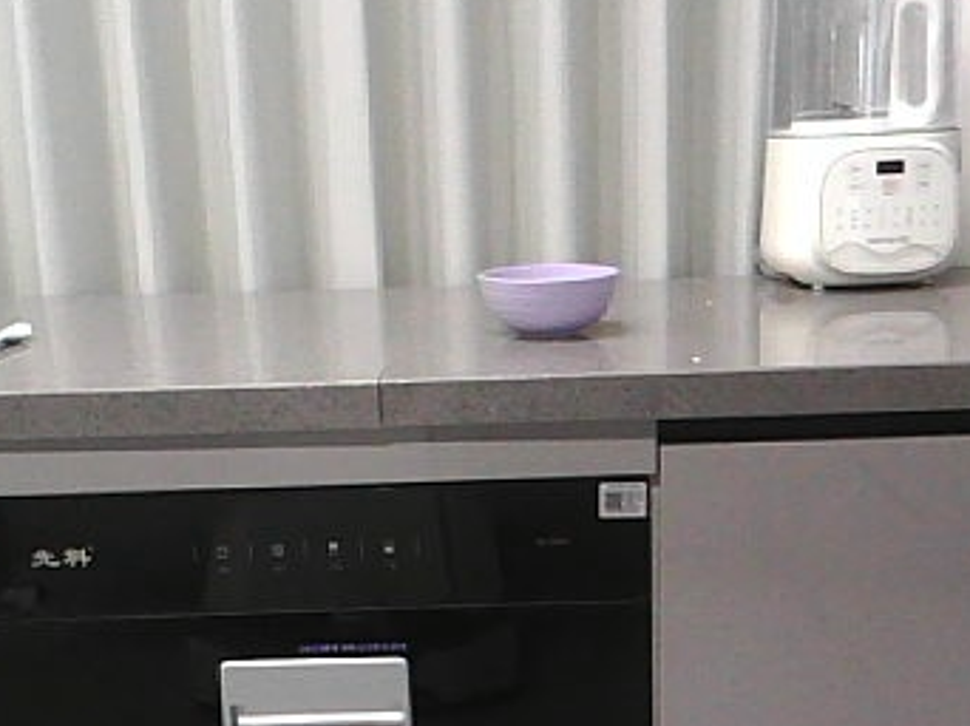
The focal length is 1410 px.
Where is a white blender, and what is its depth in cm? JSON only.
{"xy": [863, 143], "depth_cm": 149.4}
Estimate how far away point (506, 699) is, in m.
1.234
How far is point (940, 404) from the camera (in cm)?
114.0
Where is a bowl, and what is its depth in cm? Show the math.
Location: (537, 299)
Endpoints: (483, 300), (608, 300)
Apparent span = 608 - 483 = 125 px
Actual span ≈ 11.5 cm
Depth = focal length * actual span / apparent span = 1410 * 11.5 / 125 = 129.7 cm
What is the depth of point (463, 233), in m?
1.733
